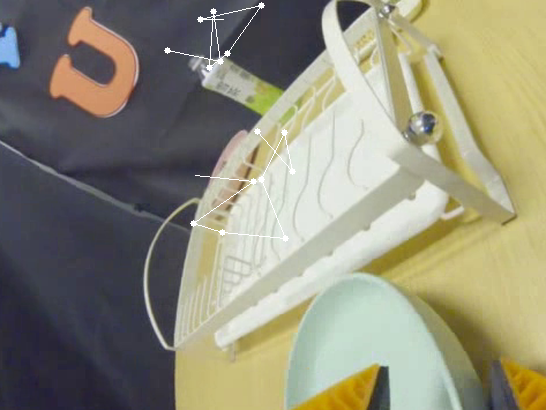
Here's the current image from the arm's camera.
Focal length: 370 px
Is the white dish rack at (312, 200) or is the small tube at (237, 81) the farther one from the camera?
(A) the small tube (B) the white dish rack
(A) the small tube
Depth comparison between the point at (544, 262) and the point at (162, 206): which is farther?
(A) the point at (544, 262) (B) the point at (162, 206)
(B) the point at (162, 206)
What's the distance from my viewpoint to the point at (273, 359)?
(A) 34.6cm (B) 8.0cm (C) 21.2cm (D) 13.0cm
(A) 34.6cm
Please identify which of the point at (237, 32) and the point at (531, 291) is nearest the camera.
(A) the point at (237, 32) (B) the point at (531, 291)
(B) the point at (531, 291)
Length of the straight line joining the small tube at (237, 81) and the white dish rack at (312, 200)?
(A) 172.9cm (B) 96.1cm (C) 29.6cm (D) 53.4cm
(C) 29.6cm
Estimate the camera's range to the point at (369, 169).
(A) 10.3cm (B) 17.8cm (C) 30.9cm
(C) 30.9cm
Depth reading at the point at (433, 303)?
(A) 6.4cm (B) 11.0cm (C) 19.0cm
(C) 19.0cm
